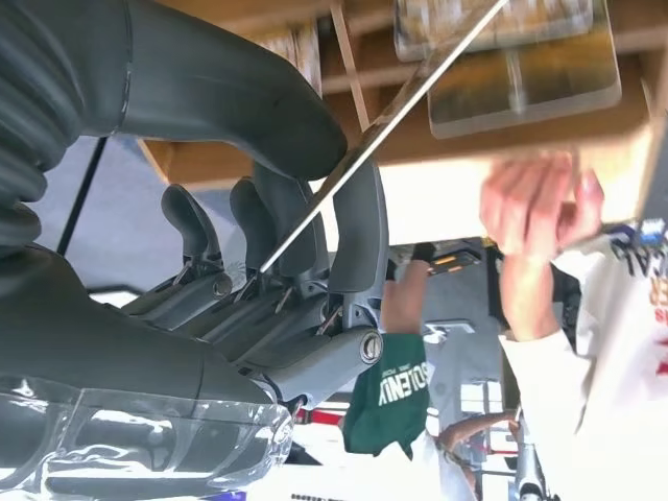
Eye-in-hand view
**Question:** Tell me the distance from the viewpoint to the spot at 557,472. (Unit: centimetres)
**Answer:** The camera sees the spot at 557,472 at a depth of 62.8cm.

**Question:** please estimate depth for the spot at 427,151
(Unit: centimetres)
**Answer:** Along the camera's viewing axis, the spot at 427,151 is 16.9cm out.

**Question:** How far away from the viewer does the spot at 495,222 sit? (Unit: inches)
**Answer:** From the lens, the spot at 495,222 is about 15.3in away.

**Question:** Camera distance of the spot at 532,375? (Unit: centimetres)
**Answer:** The spot at 532,375 lies at roughly 65.9cm from the camera.

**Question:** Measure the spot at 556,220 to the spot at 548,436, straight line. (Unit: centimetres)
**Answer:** distance from the spot at 556,220 to the spot at 548,436 is roughly 43.8cm

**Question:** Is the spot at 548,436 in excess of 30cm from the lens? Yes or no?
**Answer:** yes

